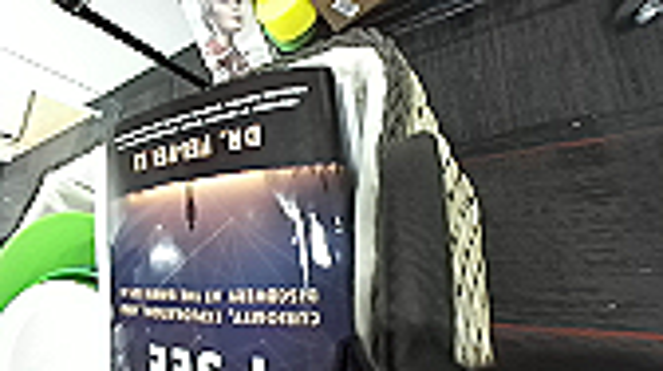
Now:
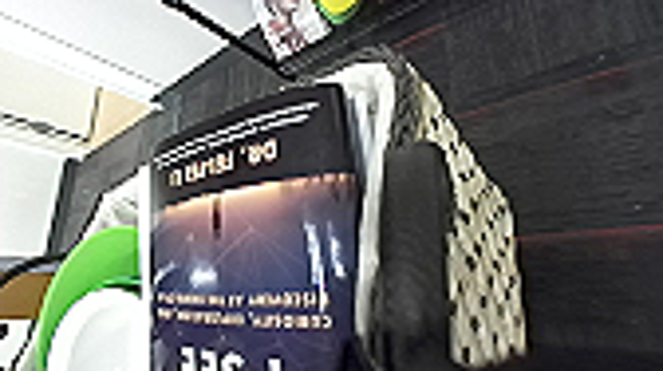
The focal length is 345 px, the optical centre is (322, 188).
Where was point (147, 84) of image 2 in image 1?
[81, 88]
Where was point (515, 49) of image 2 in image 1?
[482, 101]
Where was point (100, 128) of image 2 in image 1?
[32, 130]
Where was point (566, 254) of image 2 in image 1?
[529, 353]
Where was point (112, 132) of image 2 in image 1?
[43, 135]
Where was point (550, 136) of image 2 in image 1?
[517, 207]
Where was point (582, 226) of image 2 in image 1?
[548, 322]
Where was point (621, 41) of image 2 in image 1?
[598, 108]
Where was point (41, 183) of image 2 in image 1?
out of view
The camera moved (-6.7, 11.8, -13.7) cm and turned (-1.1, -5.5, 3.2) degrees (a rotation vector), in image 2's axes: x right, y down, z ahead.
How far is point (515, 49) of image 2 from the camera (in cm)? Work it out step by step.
In image 1: (482, 101)
Lens distortion: small
Without the rotation = (482, 101) rotated by (1.1, 5.5, -3.2) degrees = (520, 79)
Parallax in y = 79 - 49 = 30 px
Pixels from centre = 79 - 188 = -109 px
Depth = (focal length * move down - pixels from centre * move ahead) / parallax = (345 * 11.8 - (-109) * (-13.7)) / 30 = (4071 - 1493.3) / 30 = 2577.7 / 30 = 85.9 cm
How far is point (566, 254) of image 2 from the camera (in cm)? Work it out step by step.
In image 1: (529, 353)
Lens distortion: small
Without the rotation = (529, 353) rotated by (1.1, 5.5, -3.2) degrees = (584, 342)
Parallax in y = 342 - 254 = 88 px
Pixels from centre = 342 - 188 = 154 px
Depth = (focal length * move down - pixels from centre * move ahead) / parallax = (345 * 11.8 - 154 * (-13.7)) / 88 = (4071 - (-2109.8)) / 88 = 6180.8 / 88 = 70.2 cm
